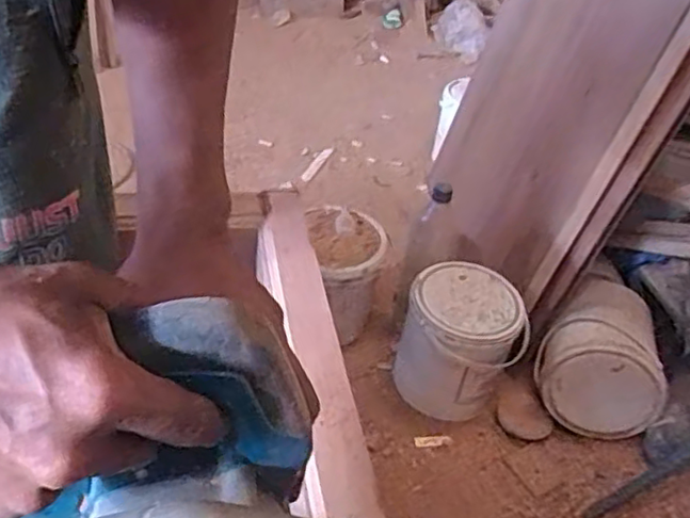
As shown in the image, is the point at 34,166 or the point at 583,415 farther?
the point at 583,415

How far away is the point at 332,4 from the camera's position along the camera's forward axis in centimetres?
275.6

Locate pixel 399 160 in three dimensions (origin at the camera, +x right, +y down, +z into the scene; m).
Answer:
(0.152, -0.282, 1.926)

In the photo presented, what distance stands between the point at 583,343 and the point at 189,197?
35.78 inches

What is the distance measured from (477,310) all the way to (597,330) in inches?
8.21

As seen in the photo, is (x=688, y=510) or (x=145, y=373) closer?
(x=145, y=373)

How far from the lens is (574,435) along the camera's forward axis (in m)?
1.166

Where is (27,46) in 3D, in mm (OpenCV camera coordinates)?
(-221, -149, 464)

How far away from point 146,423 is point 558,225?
1040 mm

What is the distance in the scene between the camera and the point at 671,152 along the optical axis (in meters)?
1.272

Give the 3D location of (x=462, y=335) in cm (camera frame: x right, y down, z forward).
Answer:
(18.0, 11.5, 107.0)

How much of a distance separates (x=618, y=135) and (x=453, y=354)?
42.0 cm

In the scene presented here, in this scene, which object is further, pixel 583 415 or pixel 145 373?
pixel 583 415

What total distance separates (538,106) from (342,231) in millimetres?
440

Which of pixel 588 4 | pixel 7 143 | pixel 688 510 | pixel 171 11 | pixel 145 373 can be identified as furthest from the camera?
pixel 588 4

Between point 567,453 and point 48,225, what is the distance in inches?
37.02

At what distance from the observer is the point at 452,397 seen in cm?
116.2

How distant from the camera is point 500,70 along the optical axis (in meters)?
1.460

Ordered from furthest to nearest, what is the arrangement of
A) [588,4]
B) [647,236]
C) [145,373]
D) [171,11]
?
[647,236] → [588,4] → [171,11] → [145,373]

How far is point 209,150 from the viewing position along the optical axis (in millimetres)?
380

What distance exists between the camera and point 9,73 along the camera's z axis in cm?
46.3

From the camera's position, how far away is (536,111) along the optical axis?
128.8 centimetres

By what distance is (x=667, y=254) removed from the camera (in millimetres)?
1246
